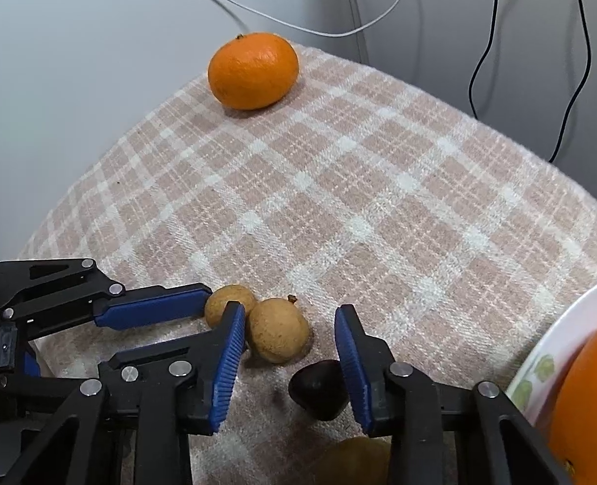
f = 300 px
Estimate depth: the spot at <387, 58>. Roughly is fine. 15 in
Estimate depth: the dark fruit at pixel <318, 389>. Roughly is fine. 4 in
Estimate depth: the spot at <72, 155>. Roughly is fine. 10 in
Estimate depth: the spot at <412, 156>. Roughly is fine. 6 in
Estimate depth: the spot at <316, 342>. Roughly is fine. 5 in
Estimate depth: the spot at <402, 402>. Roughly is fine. 3 in
